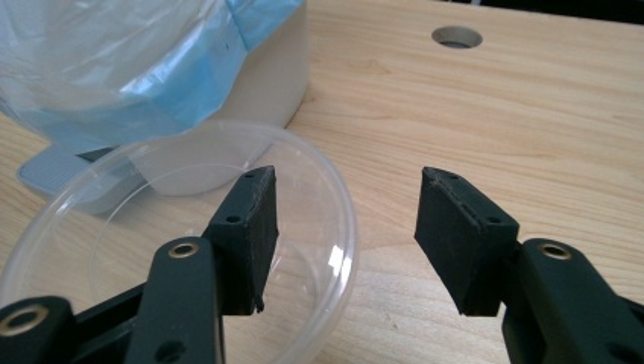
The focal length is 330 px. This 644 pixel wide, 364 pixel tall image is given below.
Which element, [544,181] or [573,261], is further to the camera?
[544,181]

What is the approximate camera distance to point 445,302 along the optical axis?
162mm

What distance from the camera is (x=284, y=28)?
8.23 inches

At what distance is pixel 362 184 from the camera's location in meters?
0.213

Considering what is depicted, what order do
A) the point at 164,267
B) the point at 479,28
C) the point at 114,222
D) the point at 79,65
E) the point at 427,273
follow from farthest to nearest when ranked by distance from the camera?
the point at 479,28
the point at 114,222
the point at 427,273
the point at 79,65
the point at 164,267

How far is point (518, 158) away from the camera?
223 mm

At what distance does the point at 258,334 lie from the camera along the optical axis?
0.156m

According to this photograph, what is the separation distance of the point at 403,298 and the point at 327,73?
209mm

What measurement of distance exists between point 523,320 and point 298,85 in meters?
0.219

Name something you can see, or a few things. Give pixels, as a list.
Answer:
- bowl (152,188)

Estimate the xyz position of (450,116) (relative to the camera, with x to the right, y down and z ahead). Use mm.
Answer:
(100, -51, 255)

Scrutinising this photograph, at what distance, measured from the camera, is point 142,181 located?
0.674ft

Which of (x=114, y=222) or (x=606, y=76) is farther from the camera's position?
(x=606, y=76)

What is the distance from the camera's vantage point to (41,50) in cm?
10.3

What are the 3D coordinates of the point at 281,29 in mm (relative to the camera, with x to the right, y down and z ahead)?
(-25, -95, 206)

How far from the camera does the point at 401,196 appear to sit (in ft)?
0.675

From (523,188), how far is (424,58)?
0.163 m

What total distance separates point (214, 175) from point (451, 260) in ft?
0.507
